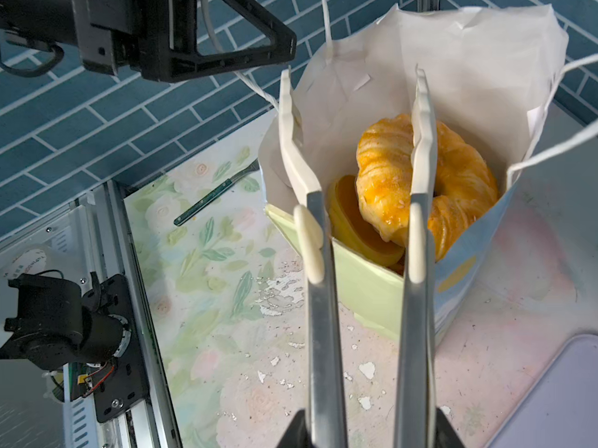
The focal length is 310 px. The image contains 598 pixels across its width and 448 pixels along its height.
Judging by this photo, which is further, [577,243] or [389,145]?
[577,243]

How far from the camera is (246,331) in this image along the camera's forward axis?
467 mm

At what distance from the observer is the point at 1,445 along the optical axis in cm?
52.4

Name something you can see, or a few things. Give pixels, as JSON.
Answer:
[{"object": "ring pastry", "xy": [456, 180]}]

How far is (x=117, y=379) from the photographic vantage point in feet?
1.62

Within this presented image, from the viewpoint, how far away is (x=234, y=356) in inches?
17.97

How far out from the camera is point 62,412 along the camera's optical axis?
51.4 centimetres

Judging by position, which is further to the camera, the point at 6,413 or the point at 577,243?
the point at 6,413

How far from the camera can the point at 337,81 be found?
0.797ft

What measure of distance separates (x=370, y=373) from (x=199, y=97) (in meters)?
0.55

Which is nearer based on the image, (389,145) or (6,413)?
(389,145)

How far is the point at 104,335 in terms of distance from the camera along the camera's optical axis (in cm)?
48.5

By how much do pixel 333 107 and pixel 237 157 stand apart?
1.338ft

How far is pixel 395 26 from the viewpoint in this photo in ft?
0.77

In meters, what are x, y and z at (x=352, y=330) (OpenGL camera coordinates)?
(0.074, -0.135, -0.409)

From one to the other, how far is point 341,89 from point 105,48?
0.468 ft

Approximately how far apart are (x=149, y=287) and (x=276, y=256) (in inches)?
8.54

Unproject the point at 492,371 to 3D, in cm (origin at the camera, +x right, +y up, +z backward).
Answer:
(22.9, -16.5, -32.6)
